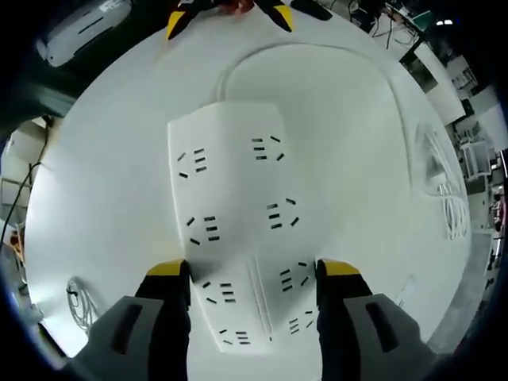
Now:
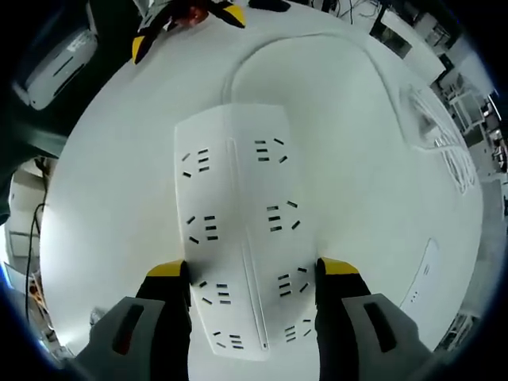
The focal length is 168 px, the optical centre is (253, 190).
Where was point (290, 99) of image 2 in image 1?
[313, 113]
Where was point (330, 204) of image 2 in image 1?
[327, 226]
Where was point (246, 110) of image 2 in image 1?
[268, 115]
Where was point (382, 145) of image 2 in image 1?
[388, 179]
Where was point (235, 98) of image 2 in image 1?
[258, 98]
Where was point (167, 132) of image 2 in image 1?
[181, 116]
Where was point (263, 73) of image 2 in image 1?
[291, 79]
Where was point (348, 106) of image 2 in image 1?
[366, 133]
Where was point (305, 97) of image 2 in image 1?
[328, 114]
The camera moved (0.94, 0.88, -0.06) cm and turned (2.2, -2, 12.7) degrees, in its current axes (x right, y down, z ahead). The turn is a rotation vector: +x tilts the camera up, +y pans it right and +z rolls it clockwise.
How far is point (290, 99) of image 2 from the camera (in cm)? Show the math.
Same point in image 1: (313, 113)
Lens distortion: too large to triangulate
Depth ≈ 15.1 cm
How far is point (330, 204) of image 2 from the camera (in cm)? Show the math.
Same point in image 1: (327, 226)
Lens distortion: too large to triangulate
Depth ≈ 13.1 cm
